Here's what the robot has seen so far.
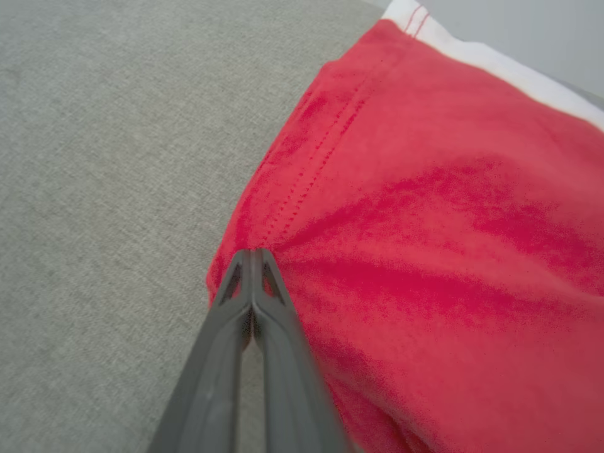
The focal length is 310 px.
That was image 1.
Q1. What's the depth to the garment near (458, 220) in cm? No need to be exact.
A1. 13 cm.

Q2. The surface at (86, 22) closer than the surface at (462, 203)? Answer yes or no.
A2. No.

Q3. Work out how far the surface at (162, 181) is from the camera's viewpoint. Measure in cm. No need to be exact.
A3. 14 cm.

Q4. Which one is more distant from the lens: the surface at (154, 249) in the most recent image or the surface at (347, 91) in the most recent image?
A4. The surface at (347, 91) in the most recent image.

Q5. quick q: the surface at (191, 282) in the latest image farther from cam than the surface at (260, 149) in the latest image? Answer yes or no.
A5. No.

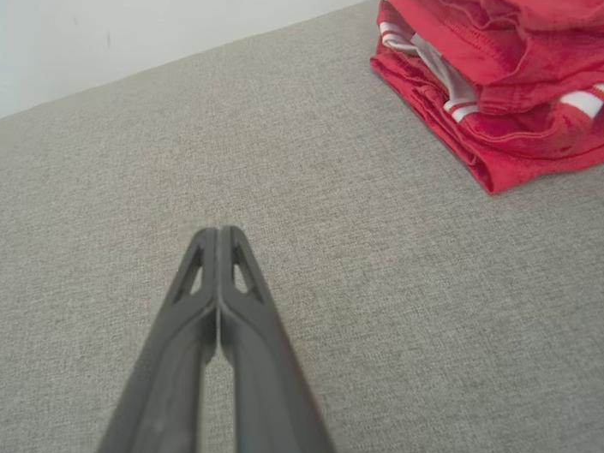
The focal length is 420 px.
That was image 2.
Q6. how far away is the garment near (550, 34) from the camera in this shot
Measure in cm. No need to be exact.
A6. 19 cm.

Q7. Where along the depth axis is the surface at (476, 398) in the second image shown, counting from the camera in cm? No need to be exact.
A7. 16 cm.

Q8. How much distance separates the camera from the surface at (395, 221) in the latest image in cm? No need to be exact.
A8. 21 cm.

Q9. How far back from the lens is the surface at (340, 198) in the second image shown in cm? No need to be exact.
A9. 22 cm.

